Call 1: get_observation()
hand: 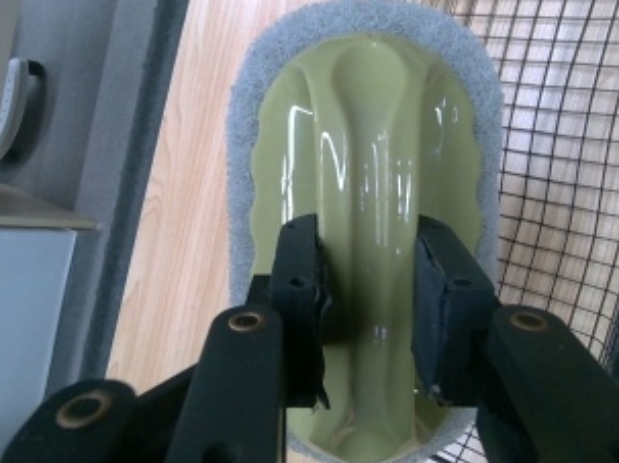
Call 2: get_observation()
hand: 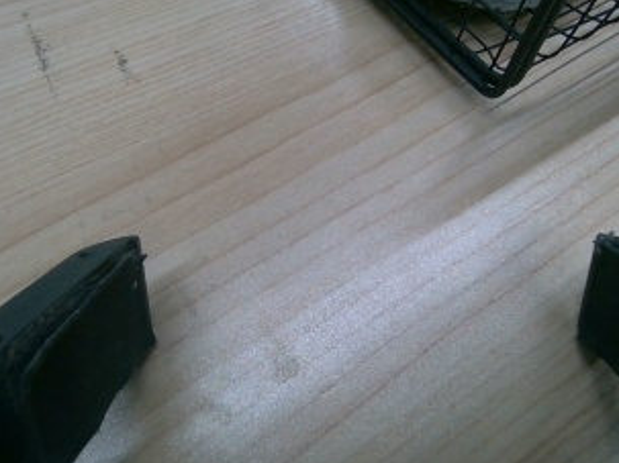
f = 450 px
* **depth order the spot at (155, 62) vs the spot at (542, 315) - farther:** the spot at (155, 62)
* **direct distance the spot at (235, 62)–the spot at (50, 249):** 7.3 cm
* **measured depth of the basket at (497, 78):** 11.4 cm
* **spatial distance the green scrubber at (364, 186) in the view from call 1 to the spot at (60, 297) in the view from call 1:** 156.1 cm
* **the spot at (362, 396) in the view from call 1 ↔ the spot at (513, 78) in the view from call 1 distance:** 23.3 cm
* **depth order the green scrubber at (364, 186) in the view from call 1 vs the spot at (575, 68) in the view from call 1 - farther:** the spot at (575, 68) in the view from call 1
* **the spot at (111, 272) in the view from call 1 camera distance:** 143.9 cm
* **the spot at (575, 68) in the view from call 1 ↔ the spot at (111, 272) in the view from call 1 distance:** 145.0 cm
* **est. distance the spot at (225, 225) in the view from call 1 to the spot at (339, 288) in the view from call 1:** 29.0 cm
